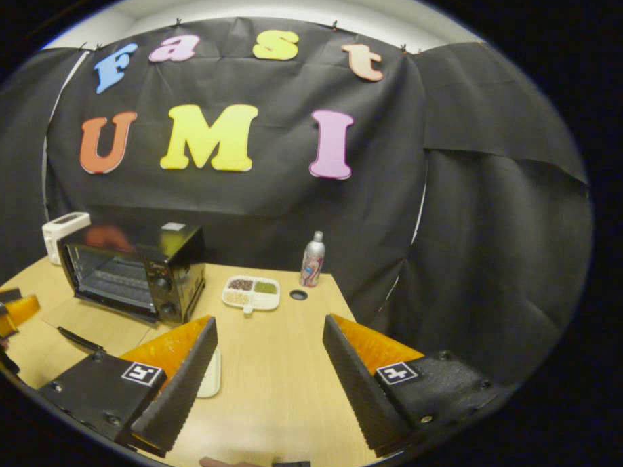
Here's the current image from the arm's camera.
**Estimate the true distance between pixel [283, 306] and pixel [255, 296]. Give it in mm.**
~82 millimetres

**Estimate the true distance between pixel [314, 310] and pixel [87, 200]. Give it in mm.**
~997 millimetres

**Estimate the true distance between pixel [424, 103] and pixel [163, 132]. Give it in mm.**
~1118 millimetres

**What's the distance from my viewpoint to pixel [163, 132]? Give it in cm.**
Approximately 57.7 centimetres.

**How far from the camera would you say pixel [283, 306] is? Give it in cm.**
Somewhere near 56.2 centimetres.

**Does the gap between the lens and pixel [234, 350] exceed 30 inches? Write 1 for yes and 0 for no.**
0

